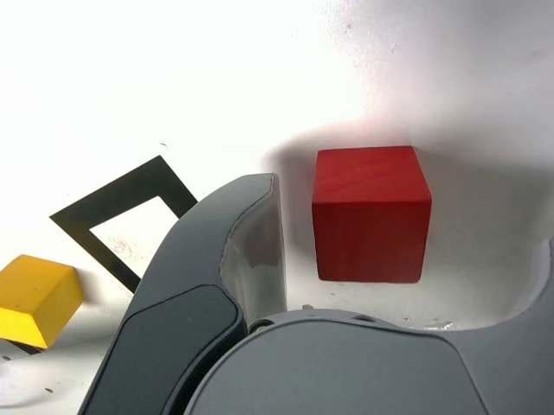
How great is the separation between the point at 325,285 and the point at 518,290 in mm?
103

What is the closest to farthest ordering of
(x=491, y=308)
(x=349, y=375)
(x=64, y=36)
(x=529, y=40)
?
(x=349, y=375) → (x=529, y=40) → (x=64, y=36) → (x=491, y=308)

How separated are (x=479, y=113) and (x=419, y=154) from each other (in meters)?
0.026

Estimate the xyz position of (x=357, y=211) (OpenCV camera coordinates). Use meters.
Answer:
(0.029, 0.001, 0.118)

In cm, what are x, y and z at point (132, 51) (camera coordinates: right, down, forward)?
(-5.8, -6.4, 13.8)

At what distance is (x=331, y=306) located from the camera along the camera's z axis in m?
0.212

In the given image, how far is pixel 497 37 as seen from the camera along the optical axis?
11.4cm

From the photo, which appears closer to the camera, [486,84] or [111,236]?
[486,84]

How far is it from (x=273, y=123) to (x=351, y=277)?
73 mm

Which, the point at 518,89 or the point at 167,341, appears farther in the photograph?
the point at 518,89

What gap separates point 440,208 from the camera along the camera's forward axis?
0.157 meters

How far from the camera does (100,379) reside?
2.42 inches

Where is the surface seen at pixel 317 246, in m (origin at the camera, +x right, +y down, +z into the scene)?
(0.016, 0.015, 0.129)

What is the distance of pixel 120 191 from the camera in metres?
0.184

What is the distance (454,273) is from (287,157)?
0.362 ft

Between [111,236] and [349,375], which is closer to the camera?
[349,375]

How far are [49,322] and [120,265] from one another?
2.30 inches

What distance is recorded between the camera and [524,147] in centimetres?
13.4

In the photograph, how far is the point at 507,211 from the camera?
153 mm

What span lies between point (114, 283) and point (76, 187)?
8.1cm

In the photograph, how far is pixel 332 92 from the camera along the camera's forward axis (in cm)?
13.4

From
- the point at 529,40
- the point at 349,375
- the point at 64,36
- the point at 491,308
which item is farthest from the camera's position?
the point at 491,308

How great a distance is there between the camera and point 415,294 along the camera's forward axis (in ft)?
0.635
